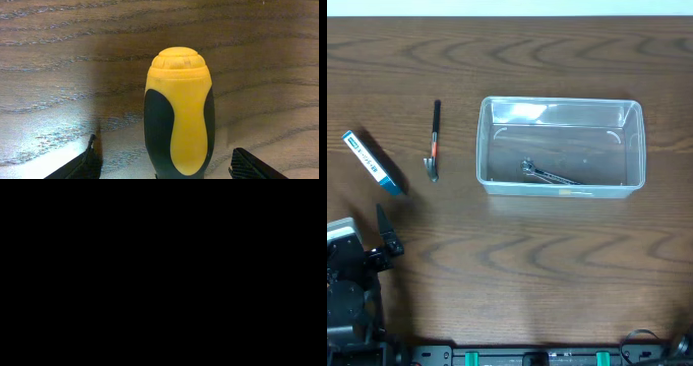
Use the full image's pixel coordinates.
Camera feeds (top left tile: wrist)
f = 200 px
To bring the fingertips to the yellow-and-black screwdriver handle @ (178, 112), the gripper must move 0.01 metres right, 0.03 metres up and 0.01 metres back.
